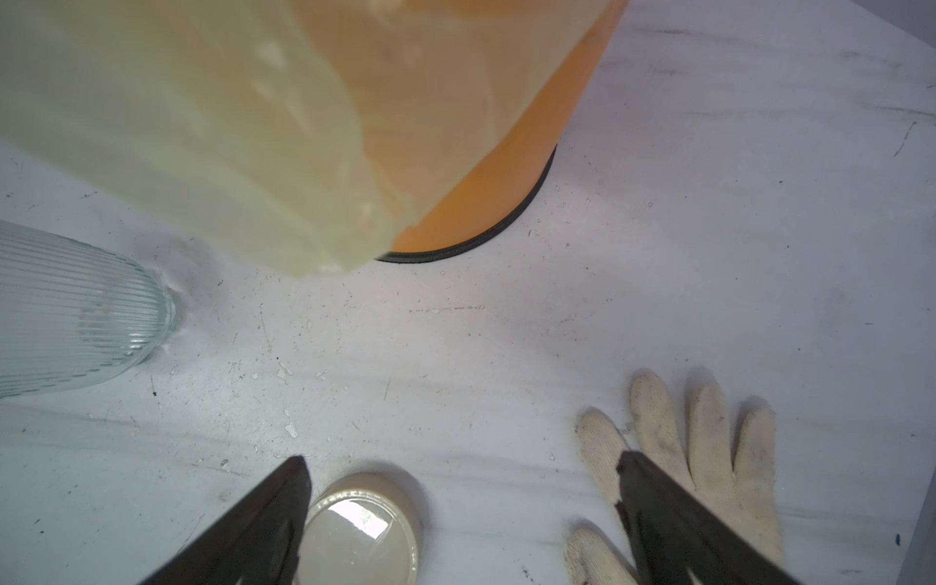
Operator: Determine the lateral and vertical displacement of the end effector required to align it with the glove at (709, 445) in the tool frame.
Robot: Right by 16.5 cm; down by 10.0 cm.
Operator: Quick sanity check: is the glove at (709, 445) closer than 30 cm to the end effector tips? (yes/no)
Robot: Yes.
